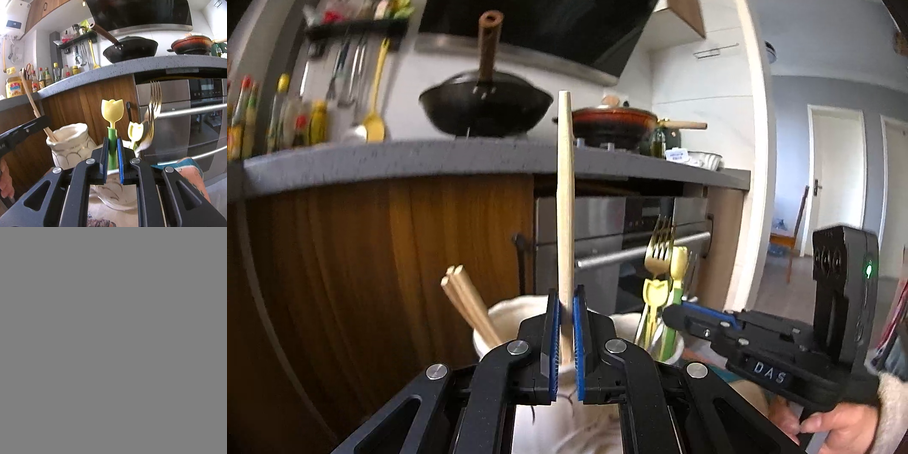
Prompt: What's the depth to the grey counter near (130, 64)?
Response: approx. 315 mm

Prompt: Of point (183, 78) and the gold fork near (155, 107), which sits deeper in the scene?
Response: point (183, 78)

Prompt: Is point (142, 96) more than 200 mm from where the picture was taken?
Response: yes

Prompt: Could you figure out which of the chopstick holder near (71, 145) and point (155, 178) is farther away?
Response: the chopstick holder near (71, 145)

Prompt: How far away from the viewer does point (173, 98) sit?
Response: approx. 337 mm

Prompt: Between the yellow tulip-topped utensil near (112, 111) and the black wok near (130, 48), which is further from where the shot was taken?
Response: the black wok

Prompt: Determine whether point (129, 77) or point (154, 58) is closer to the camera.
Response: point (154, 58)

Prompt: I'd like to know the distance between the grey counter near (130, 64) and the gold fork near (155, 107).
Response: approx. 226 mm

